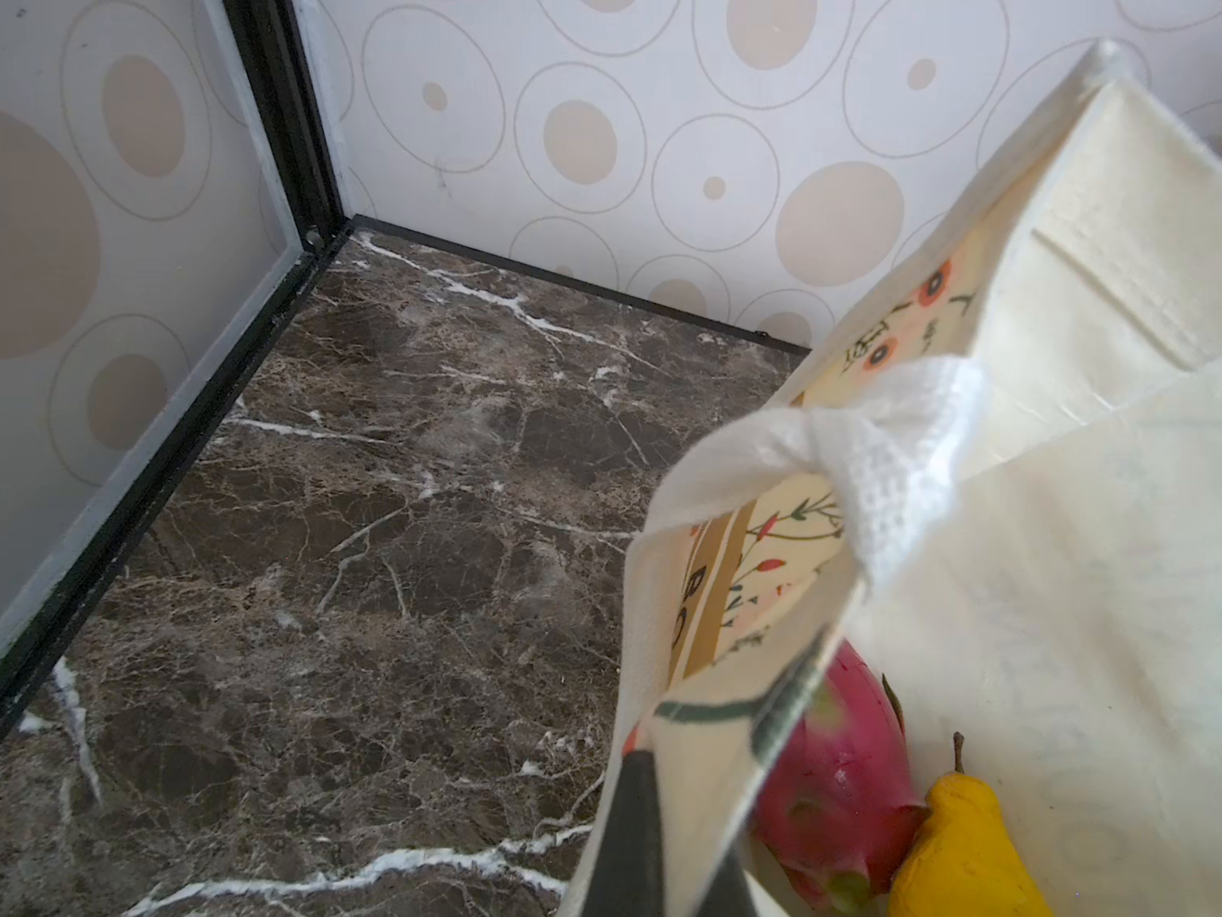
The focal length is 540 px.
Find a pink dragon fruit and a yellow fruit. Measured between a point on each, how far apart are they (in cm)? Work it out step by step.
Pink dragon fruit: pixel (837, 817), depth ≈ 23.0 cm
Yellow fruit: pixel (964, 903), depth ≈ 21.6 cm
Gap across the image ≈ 5.3 cm
Depth gap = 23.0 − 21.6 = 1.4 cm
Total distance = √(gap across the image² + depth gap²) = √(5.3² + 1.4²) = 5.5 cm
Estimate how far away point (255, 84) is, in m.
0.377
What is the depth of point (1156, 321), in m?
0.123
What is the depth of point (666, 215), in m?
0.459
